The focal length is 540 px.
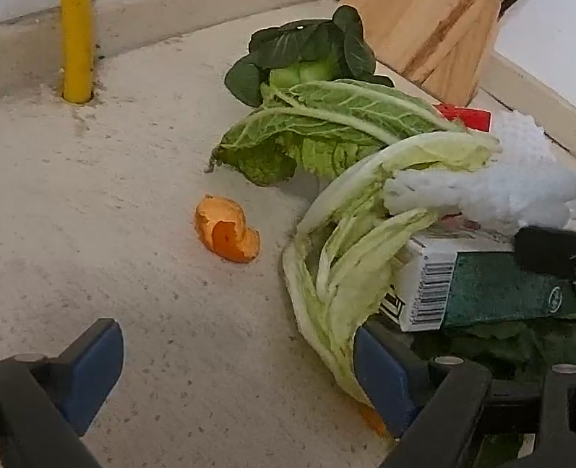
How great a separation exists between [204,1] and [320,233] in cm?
24.1

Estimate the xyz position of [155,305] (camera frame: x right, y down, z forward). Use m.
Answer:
(-0.058, 0.032, 0.229)

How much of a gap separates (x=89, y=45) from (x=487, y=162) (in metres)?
0.23

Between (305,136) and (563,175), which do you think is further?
(305,136)

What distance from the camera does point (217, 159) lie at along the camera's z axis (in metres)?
0.30

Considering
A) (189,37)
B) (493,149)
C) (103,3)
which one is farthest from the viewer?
(189,37)

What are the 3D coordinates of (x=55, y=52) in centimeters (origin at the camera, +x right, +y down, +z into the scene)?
(-14.2, -11.2, 29.8)

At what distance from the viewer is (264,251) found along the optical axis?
0.894 feet

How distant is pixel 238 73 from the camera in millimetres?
366

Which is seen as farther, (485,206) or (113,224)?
(113,224)

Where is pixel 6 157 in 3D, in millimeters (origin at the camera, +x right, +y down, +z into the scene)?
(-147, -40, 254)

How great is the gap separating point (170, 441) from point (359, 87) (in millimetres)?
190

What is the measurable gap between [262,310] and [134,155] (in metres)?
0.11

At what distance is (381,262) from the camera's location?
22.2cm

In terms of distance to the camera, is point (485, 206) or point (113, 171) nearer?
point (485, 206)

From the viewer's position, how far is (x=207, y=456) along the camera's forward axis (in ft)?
0.63

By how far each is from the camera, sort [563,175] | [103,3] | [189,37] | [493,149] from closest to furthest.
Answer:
[563,175] < [493,149] < [103,3] < [189,37]

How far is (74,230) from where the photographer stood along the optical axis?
24.0cm

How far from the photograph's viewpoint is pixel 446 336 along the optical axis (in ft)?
0.79

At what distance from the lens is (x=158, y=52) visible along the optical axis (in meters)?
0.37

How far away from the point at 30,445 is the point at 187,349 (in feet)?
0.51

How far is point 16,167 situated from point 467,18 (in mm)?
369

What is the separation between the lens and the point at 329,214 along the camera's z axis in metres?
0.25
